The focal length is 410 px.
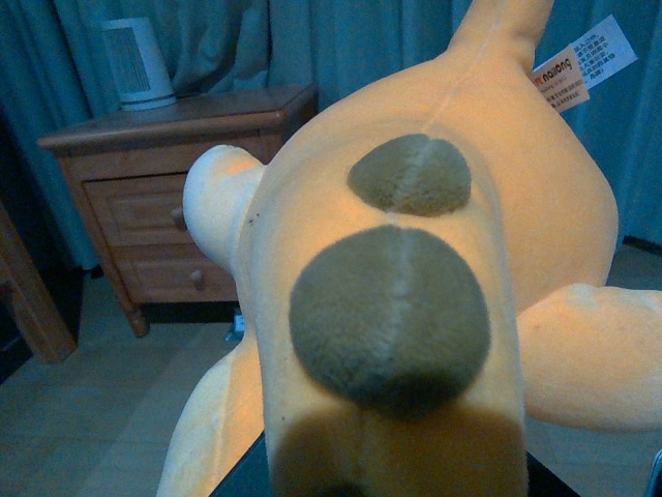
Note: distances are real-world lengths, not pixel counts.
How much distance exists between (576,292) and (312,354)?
83mm

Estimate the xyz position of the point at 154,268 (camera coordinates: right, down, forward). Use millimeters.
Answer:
(-390, 34, 908)

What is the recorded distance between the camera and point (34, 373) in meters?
0.937

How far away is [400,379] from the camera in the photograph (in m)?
0.065

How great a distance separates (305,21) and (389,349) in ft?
3.316

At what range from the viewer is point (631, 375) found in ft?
0.331

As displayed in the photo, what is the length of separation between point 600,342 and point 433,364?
6.5 centimetres

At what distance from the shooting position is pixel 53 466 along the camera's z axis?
29.44 inches

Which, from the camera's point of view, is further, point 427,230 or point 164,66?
point 164,66

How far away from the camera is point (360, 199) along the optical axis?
2.73 inches

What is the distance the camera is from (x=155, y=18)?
927mm

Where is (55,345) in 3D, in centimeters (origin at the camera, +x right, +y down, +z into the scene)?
(-64.8, 21.7, 96.0)

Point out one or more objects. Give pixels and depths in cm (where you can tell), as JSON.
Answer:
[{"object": "white tag", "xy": [584, 62]}, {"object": "plush toy", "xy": [414, 312], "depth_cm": 6.8}]

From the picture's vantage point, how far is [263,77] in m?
0.988

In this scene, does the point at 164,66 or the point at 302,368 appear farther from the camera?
the point at 164,66

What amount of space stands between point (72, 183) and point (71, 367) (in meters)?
0.418

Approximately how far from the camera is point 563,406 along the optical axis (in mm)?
106

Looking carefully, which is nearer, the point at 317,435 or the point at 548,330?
the point at 317,435
